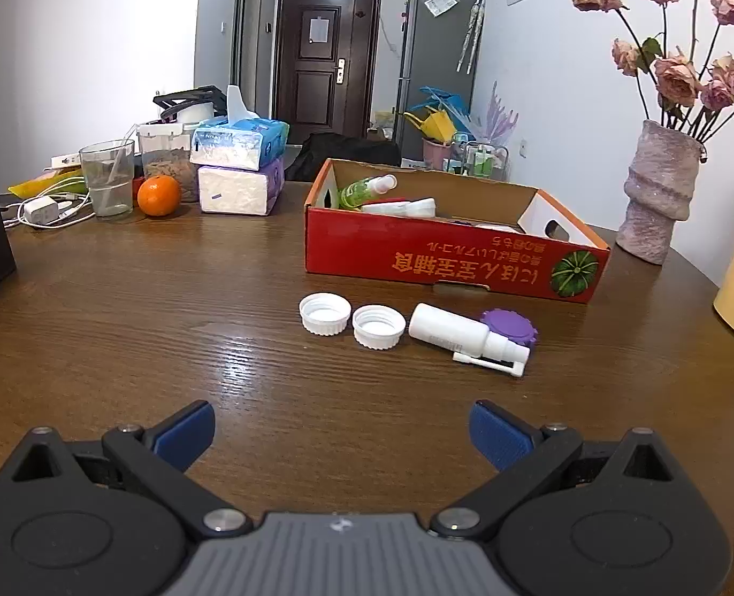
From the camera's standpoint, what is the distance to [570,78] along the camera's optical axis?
1299 millimetres

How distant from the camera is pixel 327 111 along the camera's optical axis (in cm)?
437.3

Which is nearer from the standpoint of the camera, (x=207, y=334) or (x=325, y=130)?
(x=207, y=334)

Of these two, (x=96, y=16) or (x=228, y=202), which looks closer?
(x=228, y=202)

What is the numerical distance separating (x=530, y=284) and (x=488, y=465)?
237 mm

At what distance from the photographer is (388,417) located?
253 millimetres

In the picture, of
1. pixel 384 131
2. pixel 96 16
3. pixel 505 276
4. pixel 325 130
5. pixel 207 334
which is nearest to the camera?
pixel 207 334

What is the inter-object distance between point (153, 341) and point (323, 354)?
0.137 meters

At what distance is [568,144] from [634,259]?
1008mm

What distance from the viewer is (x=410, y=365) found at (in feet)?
0.983

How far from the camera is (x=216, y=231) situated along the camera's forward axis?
47.2cm

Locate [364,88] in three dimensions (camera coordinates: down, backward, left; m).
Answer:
(-2.444, -4.236, 0.007)

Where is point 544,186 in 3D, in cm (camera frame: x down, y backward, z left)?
(-49.0, -159.2, -78.3)

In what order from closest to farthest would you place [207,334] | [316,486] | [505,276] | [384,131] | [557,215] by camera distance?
1. [316,486]
2. [207,334]
3. [505,276]
4. [557,215]
5. [384,131]

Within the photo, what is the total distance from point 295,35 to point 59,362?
4.811 meters

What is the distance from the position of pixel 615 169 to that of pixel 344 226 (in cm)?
112.6

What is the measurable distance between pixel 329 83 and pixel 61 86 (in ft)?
9.748

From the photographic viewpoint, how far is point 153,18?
1.962 meters

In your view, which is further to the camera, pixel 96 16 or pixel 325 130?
pixel 325 130

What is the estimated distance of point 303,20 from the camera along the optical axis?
3.775m

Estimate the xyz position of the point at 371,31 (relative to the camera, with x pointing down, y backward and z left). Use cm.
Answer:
(-306.6, -386.7, -9.0)

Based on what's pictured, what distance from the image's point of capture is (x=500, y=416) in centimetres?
11.5

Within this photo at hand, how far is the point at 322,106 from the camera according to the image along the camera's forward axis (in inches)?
170.86
